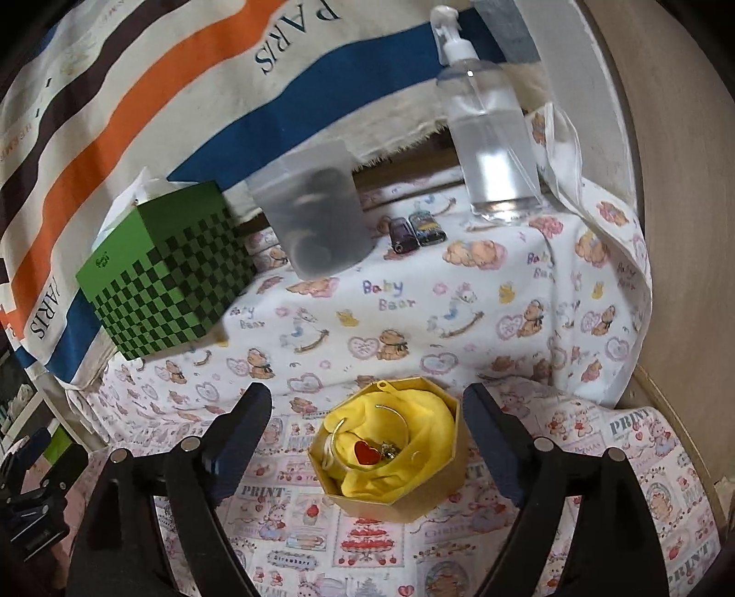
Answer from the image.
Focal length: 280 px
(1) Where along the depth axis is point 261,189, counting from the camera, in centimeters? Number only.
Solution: 19.9
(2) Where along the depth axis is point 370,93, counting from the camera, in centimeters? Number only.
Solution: 20.0
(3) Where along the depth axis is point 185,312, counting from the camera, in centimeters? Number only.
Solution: 21.3
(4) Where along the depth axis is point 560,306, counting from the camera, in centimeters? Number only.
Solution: 19.3
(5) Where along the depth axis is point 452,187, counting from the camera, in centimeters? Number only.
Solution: 28.1
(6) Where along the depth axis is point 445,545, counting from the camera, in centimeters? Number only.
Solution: 13.5
